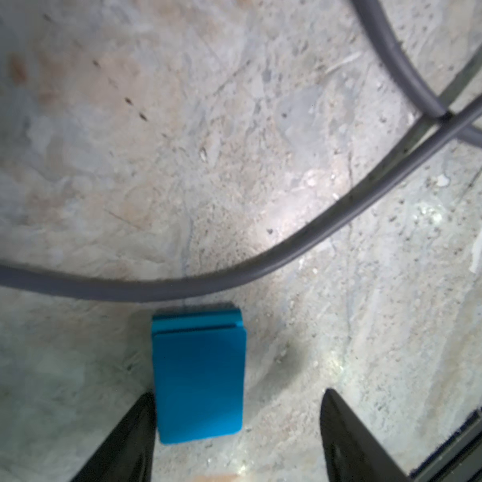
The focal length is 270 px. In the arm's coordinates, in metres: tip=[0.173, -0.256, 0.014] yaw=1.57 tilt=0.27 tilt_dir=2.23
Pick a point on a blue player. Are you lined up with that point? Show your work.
Blue player: pixel (197, 375)
Spot straight below the gripper: (238, 399)
Offset right in the image ~ -0.014 m
Offset up in the image ~ 0.016 m
Image right, in the arm's axes = (cos(yaw), sin(yaw)) = (cos(1.57), sin(1.57)) = (0.001, 1.000)
Image up, in the arm's axes = (-sin(yaw), cos(yaw)) = (-1.000, 0.001)
Move = offset right * image right + offset up * image up = -0.014 * (0.001, 1.000) + 0.016 * (-1.000, 0.001) = (-0.016, -0.014) m
Target = tip + move = (0.173, -0.256) + (-0.016, -0.014) = (0.157, -0.270) m
Length of the move = sqrt((-0.016)**2 + (-0.014)**2) = 0.021 m
Lined up (within 0.02 m)? 0.021 >= 0.02, so no
